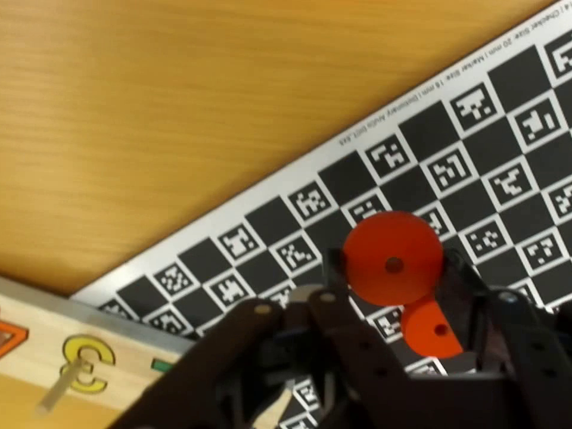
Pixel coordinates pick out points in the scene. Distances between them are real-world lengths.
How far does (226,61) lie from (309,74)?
0.111 feet

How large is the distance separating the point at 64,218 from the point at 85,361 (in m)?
0.074

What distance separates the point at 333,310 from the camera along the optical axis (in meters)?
0.118

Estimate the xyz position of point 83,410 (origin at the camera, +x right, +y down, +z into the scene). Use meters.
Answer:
(-0.123, 0.120, 0.275)

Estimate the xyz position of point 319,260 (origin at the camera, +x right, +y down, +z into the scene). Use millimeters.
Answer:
(16, 22, 209)

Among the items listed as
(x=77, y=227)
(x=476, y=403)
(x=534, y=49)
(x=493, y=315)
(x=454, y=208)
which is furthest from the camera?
(x=77, y=227)

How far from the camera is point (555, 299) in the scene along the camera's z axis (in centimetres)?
20.8

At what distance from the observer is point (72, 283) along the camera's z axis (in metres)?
0.230

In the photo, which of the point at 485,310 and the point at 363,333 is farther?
the point at 485,310

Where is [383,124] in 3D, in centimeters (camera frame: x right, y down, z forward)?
(4.1, -3.8, 18.1)

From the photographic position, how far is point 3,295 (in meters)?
0.216

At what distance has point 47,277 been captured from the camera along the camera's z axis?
0.229m

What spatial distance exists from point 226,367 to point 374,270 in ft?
0.255

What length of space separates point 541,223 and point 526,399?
140 mm

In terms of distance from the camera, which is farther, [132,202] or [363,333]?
[132,202]

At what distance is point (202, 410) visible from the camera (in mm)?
85

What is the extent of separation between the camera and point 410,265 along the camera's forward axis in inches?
6.16

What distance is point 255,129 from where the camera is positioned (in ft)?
0.626

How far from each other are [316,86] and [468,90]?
0.062 meters

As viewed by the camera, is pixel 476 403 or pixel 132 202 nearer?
pixel 476 403

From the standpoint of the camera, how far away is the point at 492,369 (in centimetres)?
10.5

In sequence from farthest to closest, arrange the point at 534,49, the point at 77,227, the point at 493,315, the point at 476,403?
the point at 77,227, the point at 534,49, the point at 493,315, the point at 476,403

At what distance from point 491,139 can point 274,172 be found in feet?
0.309
